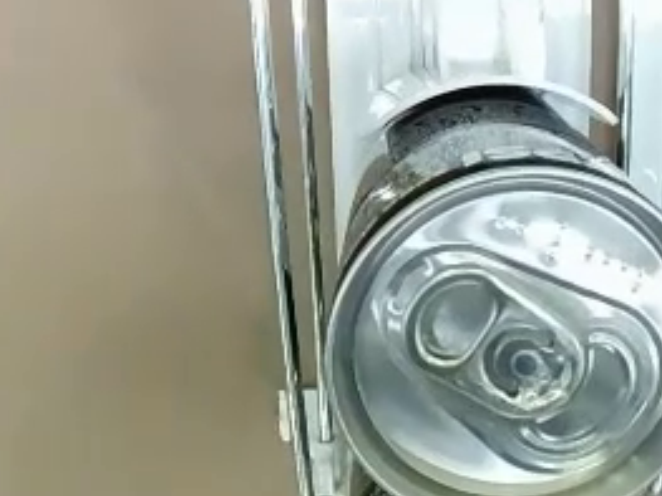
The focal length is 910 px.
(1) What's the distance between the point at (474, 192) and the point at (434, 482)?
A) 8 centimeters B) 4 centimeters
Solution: B
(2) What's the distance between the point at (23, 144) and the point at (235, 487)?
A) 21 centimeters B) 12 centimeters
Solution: B
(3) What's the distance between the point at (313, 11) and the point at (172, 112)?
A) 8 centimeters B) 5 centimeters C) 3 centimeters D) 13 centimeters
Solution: B
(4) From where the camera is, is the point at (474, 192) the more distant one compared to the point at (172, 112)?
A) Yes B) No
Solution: B
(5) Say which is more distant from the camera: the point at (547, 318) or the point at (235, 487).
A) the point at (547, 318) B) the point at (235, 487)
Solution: B
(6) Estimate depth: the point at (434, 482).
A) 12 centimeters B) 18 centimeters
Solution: A
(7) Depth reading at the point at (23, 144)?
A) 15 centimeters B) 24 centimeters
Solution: B
